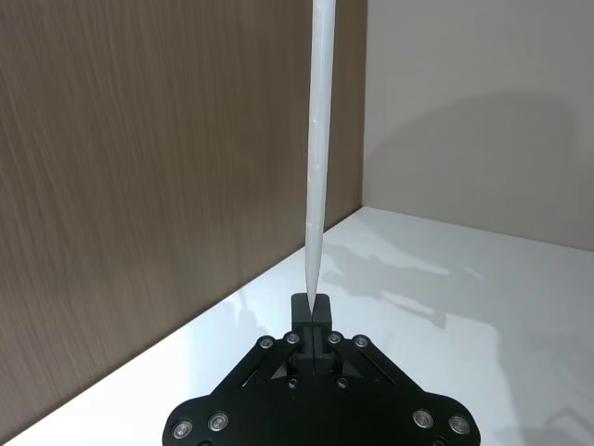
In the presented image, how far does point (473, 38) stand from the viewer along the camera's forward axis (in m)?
0.556

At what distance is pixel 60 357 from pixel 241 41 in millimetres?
381

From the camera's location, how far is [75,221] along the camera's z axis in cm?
31.8

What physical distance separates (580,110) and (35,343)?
71.2cm

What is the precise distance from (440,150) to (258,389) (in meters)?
0.625

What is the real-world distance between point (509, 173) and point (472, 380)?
1.258ft

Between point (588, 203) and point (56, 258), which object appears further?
point (588, 203)

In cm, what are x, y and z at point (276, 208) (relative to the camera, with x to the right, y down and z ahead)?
(-3.0, -2.4, 55.1)

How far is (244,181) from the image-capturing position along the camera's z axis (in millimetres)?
482

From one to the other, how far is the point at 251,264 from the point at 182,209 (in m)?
0.156

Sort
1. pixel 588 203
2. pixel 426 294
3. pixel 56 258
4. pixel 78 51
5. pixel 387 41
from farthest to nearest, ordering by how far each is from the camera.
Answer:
pixel 387 41 > pixel 588 203 > pixel 426 294 > pixel 56 258 > pixel 78 51

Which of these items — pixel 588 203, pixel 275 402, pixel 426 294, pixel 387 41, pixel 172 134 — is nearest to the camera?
pixel 275 402

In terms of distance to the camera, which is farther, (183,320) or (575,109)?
(575,109)

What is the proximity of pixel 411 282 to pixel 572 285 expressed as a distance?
0.690 feet

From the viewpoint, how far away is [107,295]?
1.173 ft

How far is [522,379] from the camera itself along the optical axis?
1.143ft

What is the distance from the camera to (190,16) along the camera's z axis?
14.35 inches

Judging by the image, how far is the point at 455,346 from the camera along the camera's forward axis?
39.4 cm

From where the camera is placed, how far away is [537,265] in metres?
0.538

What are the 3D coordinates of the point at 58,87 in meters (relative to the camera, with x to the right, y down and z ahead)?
(-0.188, -0.108, 0.285)

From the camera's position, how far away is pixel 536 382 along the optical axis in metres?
0.344

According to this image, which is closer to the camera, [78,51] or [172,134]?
[78,51]

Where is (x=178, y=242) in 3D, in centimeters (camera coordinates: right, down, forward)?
(-13.4, 2.0, 41.6)
